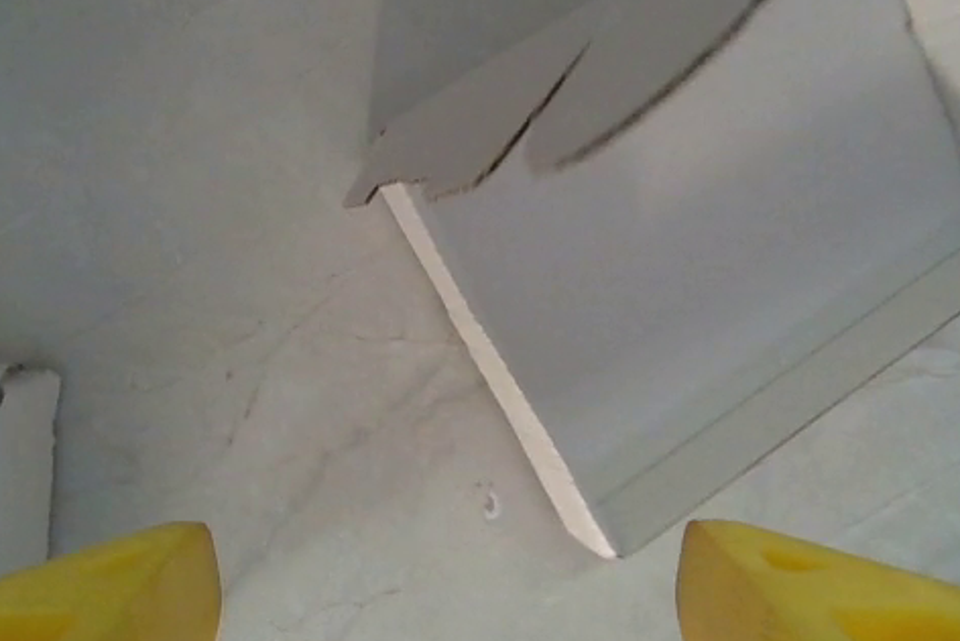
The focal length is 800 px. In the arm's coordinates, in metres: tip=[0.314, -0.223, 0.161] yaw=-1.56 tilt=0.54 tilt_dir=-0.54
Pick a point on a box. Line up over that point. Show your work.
Box: pixel (739, 261)
Spot straight below the gripper: (298, 387)
Gap right in the picture ≈ 0.144 m
Gap up in the picture ≈ 0.034 m
Picture right, in the arm's axes = (cos(yaw), sin(yaw)) = (cos(-1.56), sin(-1.56)) = (0.011, -1.000)
Picture up, in the arm's axes = (-sin(yaw), cos(yaw)) = (1.000, 0.011)
Move = gap right · picture right + gap up · picture up = 0.144 · (0.011, -1.000) + 0.034 · (1.000, 0.011) = (0.036, -0.144) m
New position = tip + move = (0.314, -0.223) + (0.036, -0.144) = (0.350, -0.367) m
Length of the move = √(0.036² + (-0.144)²) = 0.148 m
Lined up before moving (within 0.02 m)? 0.148 ≥ 0.02, so no
